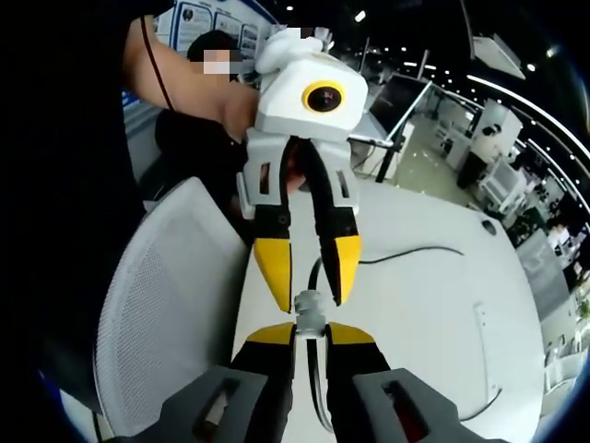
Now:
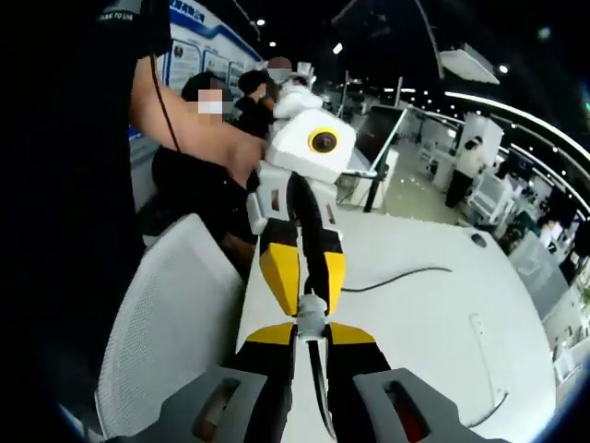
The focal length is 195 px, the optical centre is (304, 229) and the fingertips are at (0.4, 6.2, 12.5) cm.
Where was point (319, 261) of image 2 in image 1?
[330, 245]
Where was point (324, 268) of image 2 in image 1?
[335, 254]
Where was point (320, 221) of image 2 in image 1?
[331, 197]
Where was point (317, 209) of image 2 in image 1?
[327, 180]
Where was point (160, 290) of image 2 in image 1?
[159, 260]
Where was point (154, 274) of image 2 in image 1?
[153, 243]
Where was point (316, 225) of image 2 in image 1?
[327, 202]
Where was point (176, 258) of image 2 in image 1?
[176, 225]
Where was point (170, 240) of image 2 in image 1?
[169, 206]
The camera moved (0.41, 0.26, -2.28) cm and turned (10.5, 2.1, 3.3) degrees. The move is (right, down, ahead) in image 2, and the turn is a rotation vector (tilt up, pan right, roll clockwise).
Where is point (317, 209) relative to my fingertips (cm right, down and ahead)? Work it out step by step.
In image 1: (327, 180)
Lens distortion: small
Without the rotation = (327, 180) rotated by (-10.5, -2.1, -3.3) degrees = (317, 216)
Parallax in y = 216 - 209 = 7 px, too small to triangulate
Depth by eye ≈ 17.3 cm
Right of the camera = (x - centre x) · depth / focal length = (317 - 304) · 17.3 / 195 = 1.2 cm
Down from the camera = (y - centre y) · depth / focal length = (209 - 229) · 17.3 / 195 = -1.8 cm
From the fingertips = (right, down, depth) - fingertips = (1.2, -1.8, 17.3) - (0.4, 6.2, 12.5) = (0.8, -8.0, 4.8) cm
Between the fingers? no
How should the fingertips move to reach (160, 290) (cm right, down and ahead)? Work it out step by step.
In image 1: (159, 260)
Lens distortion: too large to triangulate
Depth by eye ≈ 23.3 cm
Right of the camera ≈ -22.4 cm
Down from the camera ≈ 9.5 cm
From the fingertips = (right, down, depth) - fingertips = (-22.4, 9.5, 23.3) - (0.4, 6.2, 12.5) = (-22.8, 3.3, 10.8) cm
Between the fingers? no
